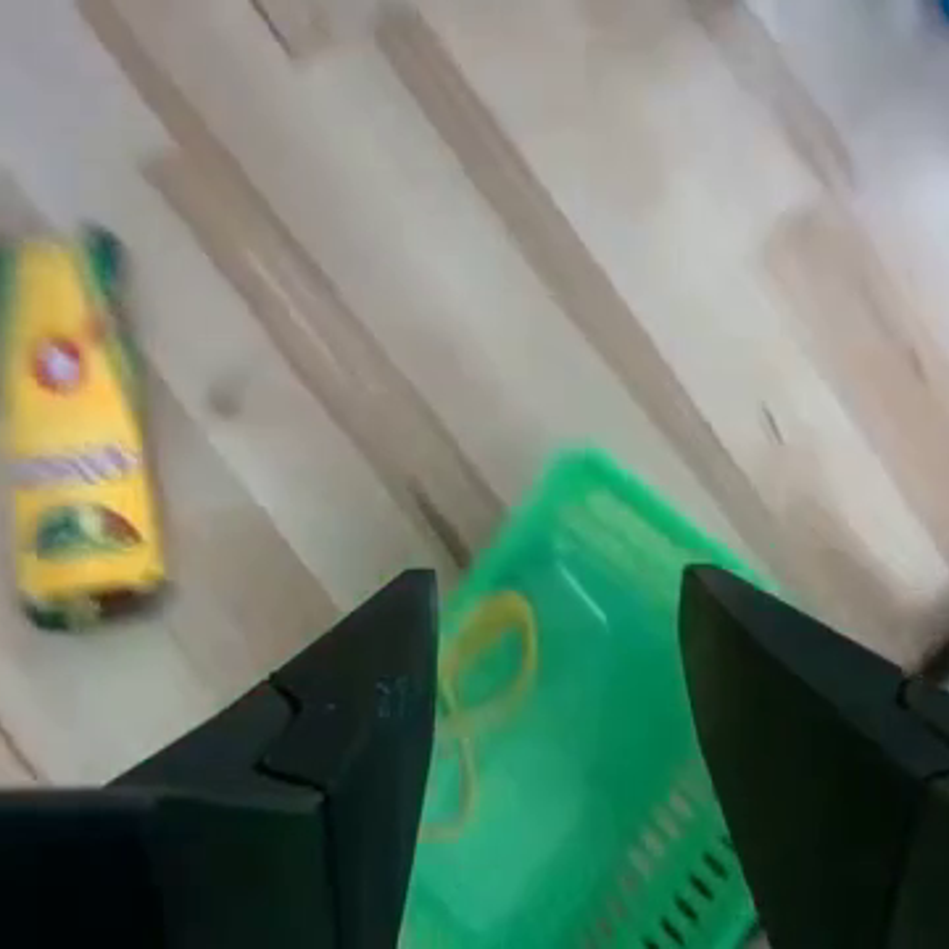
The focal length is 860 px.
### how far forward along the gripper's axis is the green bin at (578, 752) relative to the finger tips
0.13 metres

